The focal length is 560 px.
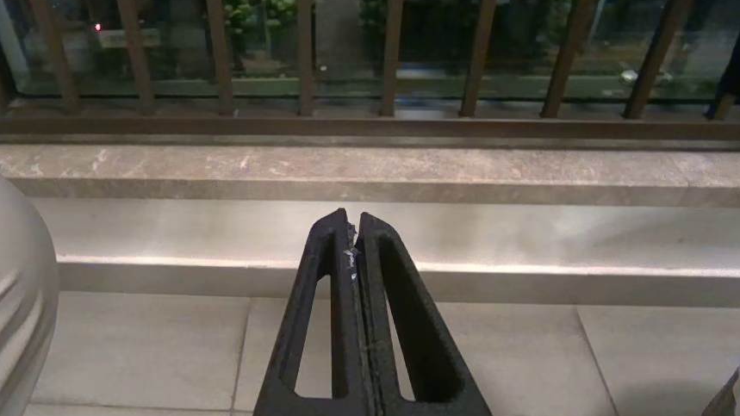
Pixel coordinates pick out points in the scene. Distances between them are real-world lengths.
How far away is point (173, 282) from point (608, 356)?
2.484ft

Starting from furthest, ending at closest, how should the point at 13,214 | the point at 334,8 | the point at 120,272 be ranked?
the point at 120,272
the point at 334,8
the point at 13,214

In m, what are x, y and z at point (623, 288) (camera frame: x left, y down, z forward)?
(-0.436, 0.142, 1.032)

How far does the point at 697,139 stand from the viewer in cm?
95.0

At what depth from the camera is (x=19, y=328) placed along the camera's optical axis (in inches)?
9.78

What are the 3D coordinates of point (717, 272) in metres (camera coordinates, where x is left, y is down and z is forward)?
(-0.584, 0.113, 1.025)

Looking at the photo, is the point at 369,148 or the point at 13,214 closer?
the point at 13,214

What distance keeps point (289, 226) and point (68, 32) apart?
0.458m

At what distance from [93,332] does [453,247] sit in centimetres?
64.3

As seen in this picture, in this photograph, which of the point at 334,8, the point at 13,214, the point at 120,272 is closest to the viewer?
the point at 13,214

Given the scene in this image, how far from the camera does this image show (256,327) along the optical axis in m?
0.962

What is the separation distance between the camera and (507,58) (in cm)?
91.4

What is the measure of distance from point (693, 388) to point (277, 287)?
691mm

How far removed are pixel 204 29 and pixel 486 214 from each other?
527 mm

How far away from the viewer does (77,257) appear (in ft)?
3.140

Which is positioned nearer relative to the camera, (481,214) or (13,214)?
(13,214)

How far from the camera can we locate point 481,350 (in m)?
0.959

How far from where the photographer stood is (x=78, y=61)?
2.862 ft

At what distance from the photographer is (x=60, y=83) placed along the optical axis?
33.14 inches

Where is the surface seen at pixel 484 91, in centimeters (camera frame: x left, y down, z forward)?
(-17.8, -18.3, 94.6)

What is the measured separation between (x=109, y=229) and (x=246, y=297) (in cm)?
26.9

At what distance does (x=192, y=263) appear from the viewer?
97.1 cm
